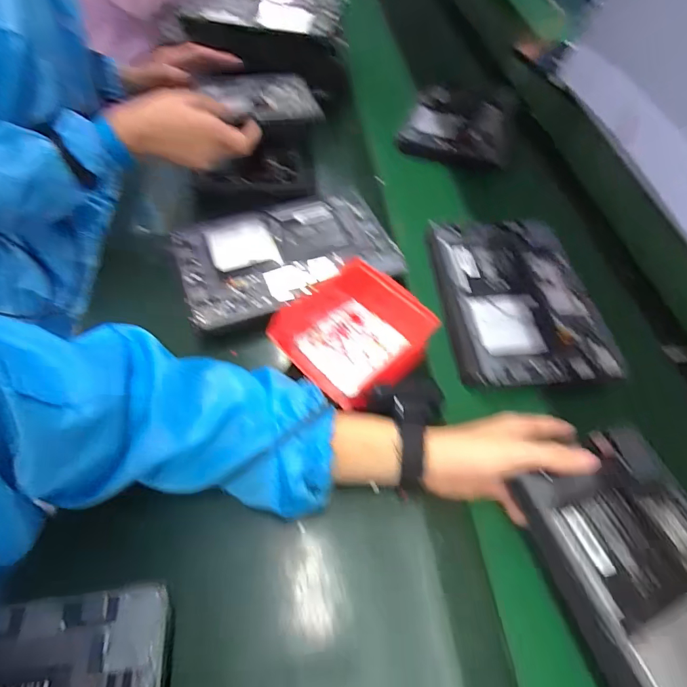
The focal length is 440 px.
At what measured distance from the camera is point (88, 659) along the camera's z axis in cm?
31.5

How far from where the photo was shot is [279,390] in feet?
1.275

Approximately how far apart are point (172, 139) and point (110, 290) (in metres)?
0.336

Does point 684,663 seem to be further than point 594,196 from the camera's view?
No

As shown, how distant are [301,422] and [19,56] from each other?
52.9 cm

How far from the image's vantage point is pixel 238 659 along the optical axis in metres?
0.493

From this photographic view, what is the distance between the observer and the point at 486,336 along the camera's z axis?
50.1cm

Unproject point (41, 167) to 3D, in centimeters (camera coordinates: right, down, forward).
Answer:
(-33.7, -19.6, 49.4)

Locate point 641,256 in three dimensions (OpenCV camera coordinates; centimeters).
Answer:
(57.7, -16.8, 85.6)

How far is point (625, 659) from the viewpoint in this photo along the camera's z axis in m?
0.307

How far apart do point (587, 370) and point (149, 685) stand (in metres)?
0.486

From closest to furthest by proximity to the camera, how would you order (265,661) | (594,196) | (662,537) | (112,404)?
(112,404), (662,537), (265,661), (594,196)

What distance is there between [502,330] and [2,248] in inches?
27.93

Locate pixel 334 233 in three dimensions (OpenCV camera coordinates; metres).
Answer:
(-0.012, -0.145, 0.579)

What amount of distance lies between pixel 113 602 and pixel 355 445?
218 mm

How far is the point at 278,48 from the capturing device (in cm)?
74.8

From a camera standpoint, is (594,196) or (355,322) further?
(594,196)

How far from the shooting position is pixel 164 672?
31.4cm

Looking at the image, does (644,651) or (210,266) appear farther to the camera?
(210,266)

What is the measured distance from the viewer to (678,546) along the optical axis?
37.2 cm

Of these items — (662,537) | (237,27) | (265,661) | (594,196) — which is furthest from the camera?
(594,196)

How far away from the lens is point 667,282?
0.869 meters

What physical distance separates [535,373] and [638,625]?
0.756 feet
